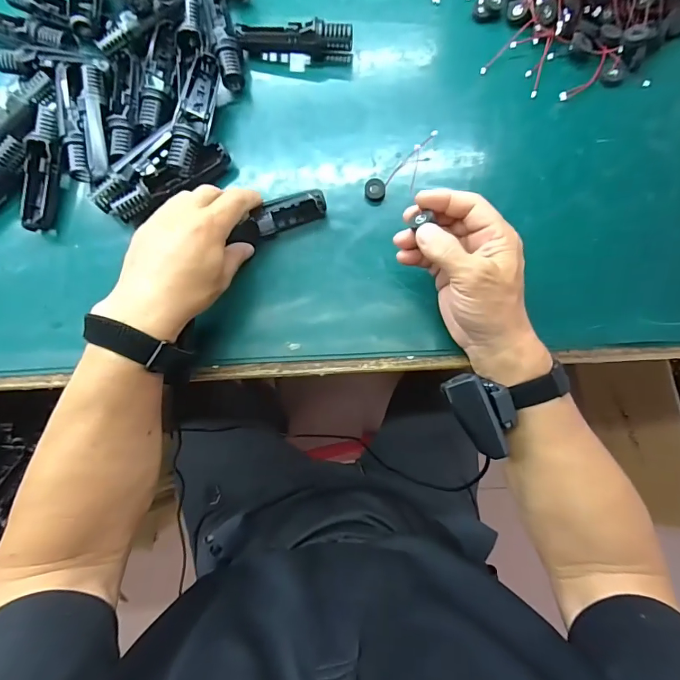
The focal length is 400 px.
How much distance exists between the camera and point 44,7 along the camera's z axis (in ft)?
1.425

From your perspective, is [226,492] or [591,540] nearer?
[591,540]

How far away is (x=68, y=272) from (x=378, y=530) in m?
0.426

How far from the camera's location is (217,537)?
0.525 metres

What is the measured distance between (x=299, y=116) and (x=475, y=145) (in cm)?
18.7

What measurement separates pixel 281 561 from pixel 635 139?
53.0 centimetres

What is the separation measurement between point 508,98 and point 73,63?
0.450 metres

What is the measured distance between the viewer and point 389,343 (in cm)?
38.9

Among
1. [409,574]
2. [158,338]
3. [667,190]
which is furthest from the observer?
[667,190]

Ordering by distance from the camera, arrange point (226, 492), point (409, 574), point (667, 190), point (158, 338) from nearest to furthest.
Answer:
1. point (158, 338)
2. point (409, 574)
3. point (667, 190)
4. point (226, 492)

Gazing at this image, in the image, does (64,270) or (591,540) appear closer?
(591,540)

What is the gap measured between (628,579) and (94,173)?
585 millimetres

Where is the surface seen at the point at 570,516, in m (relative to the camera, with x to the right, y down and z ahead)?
(0.186, 0.142, 0.316)

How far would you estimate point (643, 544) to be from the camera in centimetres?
29.9

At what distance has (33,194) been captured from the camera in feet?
1.363

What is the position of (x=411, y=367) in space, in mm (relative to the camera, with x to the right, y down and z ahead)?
(69, 27, 384)

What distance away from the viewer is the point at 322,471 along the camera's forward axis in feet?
1.849

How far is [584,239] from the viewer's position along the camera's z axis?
390 millimetres

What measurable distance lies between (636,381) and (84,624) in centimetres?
100.6

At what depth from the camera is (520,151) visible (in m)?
0.402

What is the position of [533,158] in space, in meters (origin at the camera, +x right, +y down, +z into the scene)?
(0.195, -0.182, 0.399)

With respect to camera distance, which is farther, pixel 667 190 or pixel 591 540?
pixel 667 190

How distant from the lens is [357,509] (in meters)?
0.475
